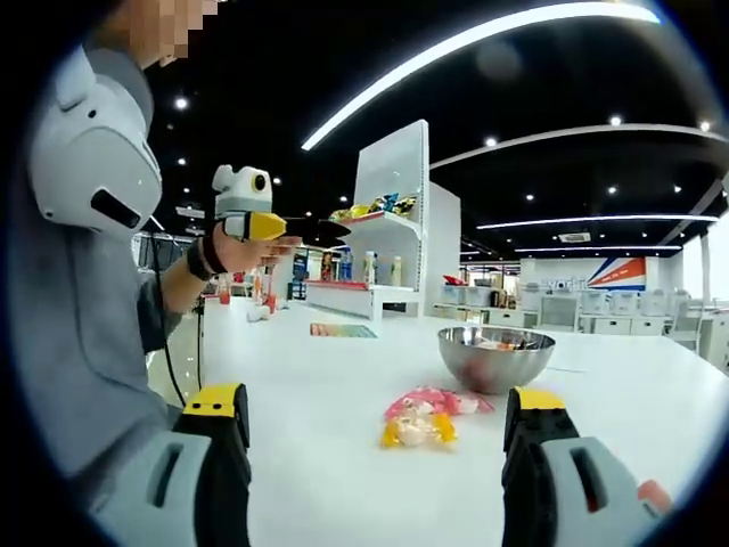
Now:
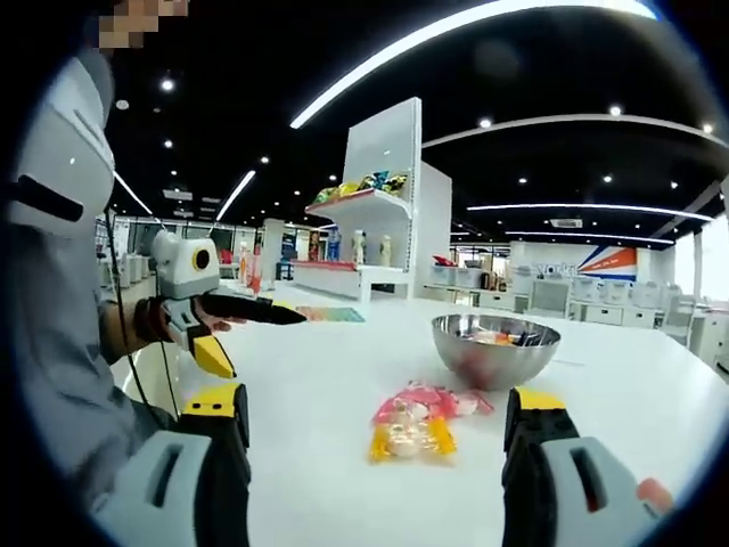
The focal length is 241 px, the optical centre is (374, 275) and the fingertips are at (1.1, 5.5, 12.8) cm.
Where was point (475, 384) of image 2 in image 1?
[477, 388]
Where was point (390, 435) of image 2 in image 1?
[398, 426]
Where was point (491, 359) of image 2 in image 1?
[491, 363]
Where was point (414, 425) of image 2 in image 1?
[420, 417]
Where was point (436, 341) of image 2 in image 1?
[442, 350]
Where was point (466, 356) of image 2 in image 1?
[469, 361]
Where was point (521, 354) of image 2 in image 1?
[518, 358]
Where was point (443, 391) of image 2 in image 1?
[447, 392]
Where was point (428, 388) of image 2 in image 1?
[434, 389]
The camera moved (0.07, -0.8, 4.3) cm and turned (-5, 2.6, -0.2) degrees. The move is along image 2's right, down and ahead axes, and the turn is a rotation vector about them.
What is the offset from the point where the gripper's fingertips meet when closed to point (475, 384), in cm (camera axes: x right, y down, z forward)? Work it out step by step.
Match in image 1: (477, 388)
Lens distortion: too large to triangulate
Estimated depth ≈ 27.2 cm
Right of the camera ≈ 13.2 cm
Down from the camera ≈ 14.4 cm
Offset = (right, down, depth) - fingertips = (13.2, 14.4, 27.2) - (1.1, 5.5, 12.8) = (12.1, 8.9, 14.4) cm
Between the fingers? no
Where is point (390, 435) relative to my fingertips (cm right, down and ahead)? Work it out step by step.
Match in image 1: (398, 426)
Lens distortion: too large to triangulate
Estimated depth ≈ 17.9 cm
Right of the camera ≈ 1.4 cm
Down from the camera ≈ 14.3 cm
Offset = (right, down, depth) - fingertips = (1.4, 14.3, 17.9) - (1.1, 5.5, 12.8) = (0.3, 8.8, 5.1) cm
Between the fingers? no
